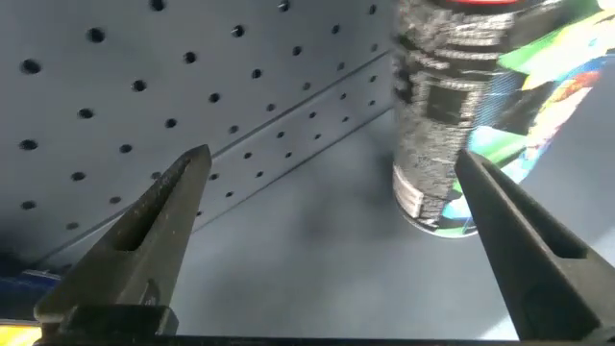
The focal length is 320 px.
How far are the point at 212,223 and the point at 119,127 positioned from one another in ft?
0.34

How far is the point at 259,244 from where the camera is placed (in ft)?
0.70

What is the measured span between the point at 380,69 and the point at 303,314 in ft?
0.55

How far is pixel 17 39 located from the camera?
0.337 feet

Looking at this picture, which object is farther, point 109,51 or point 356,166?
point 356,166

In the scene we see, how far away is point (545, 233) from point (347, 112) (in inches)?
6.22

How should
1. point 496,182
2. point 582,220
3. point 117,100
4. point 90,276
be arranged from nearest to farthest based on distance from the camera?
point 90,276 < point 496,182 < point 117,100 < point 582,220

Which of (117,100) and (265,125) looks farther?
(265,125)

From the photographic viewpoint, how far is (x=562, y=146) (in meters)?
0.21

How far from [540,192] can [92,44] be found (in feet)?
0.82

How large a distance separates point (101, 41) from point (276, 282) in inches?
6.10

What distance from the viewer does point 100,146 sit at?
0.14m

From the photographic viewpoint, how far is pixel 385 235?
204 millimetres

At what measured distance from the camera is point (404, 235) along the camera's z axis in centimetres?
20.2

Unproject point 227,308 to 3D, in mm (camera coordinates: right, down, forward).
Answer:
(-52, 83, 196)

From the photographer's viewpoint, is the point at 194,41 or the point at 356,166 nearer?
the point at 194,41

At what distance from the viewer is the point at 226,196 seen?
219 mm

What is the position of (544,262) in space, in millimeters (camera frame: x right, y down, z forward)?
(59, 22, 79)

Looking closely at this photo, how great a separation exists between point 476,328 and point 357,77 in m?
0.16

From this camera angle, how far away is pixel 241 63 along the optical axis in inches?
6.09

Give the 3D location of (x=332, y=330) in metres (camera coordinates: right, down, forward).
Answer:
(0.013, 0.089, 0.181)

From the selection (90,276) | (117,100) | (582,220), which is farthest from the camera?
(582,220)

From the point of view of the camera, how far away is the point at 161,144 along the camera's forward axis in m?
0.16
